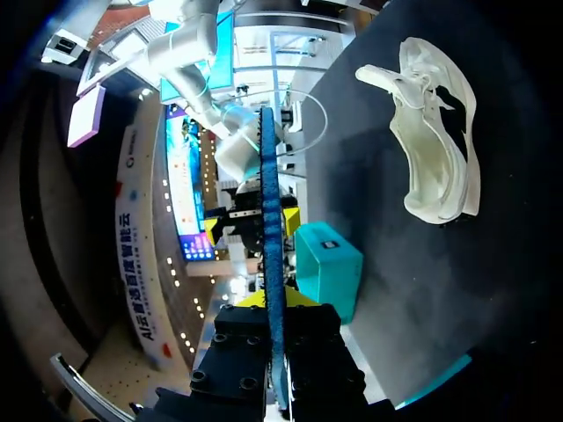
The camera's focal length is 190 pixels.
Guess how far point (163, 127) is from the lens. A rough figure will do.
18ft

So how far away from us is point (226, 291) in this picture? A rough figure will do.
24ft

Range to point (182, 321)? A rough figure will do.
19ft

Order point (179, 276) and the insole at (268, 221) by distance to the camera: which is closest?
the insole at (268, 221)

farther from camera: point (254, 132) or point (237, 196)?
point (254, 132)

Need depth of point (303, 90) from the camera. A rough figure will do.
10ft

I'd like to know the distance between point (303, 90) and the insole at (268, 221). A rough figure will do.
13ft

